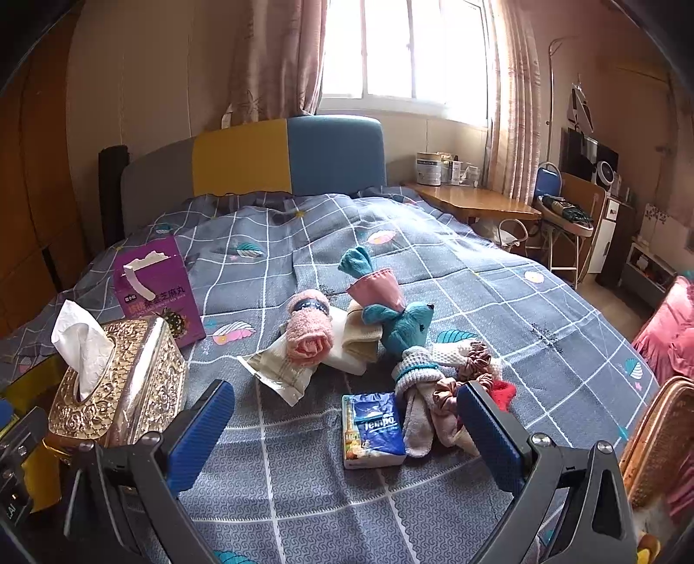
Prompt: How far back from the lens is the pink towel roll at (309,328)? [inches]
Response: 10.4in or so.

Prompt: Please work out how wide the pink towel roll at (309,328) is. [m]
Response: Close to 0.047m.

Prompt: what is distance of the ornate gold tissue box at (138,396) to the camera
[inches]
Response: That's 6.1in.

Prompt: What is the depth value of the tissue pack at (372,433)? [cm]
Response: Looks like 21.3cm.

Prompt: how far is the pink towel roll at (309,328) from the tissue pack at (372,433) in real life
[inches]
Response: It comes to 4.7in.

